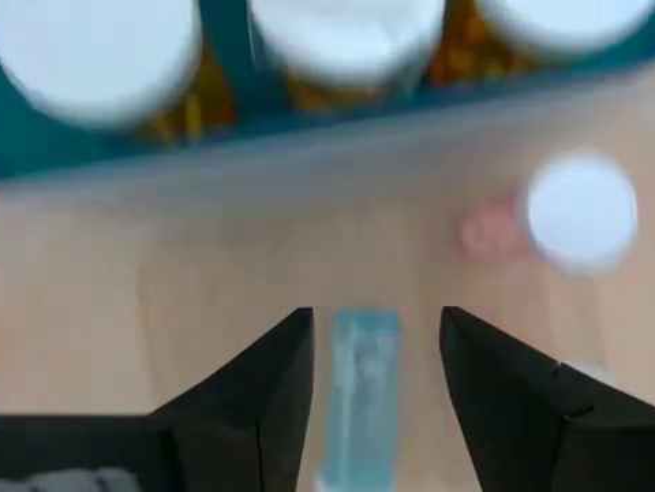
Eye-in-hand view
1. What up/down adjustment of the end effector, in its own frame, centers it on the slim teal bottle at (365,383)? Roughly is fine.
0.05 metres down
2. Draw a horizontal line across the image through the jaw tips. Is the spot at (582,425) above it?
no
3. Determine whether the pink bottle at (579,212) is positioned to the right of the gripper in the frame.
yes
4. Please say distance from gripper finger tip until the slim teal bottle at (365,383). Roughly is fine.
0.06 metres
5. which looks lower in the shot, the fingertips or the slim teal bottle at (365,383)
the slim teal bottle at (365,383)
